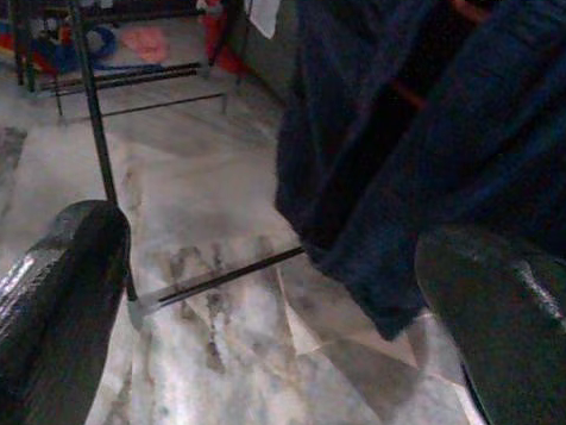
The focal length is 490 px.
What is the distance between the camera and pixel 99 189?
3.519ft

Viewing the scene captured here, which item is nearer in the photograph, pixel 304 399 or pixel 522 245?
pixel 522 245

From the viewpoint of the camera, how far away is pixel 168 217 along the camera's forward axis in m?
1.06

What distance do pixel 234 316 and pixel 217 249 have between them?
167 millimetres

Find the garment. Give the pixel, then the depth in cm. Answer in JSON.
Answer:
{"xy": [435, 127], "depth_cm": 30.0}

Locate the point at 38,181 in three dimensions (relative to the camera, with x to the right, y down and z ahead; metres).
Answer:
(-0.553, -0.070, 1.051)

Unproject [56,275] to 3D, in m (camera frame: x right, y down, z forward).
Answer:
(-0.032, 0.009, 0.067)

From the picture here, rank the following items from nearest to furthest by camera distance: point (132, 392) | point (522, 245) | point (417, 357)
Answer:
point (522, 245) → point (132, 392) → point (417, 357)

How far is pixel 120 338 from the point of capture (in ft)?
2.73

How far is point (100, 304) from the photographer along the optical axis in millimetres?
80

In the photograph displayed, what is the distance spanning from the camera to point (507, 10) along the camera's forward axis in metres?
0.26

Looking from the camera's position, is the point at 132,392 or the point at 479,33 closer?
the point at 479,33

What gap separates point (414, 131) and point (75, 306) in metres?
0.28

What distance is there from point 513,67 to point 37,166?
1.08 m

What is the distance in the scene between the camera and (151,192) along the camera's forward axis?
110.1cm

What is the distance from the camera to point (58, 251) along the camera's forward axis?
0.233 feet

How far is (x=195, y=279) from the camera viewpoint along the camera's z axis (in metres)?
0.96

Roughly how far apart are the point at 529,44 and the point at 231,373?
719 millimetres
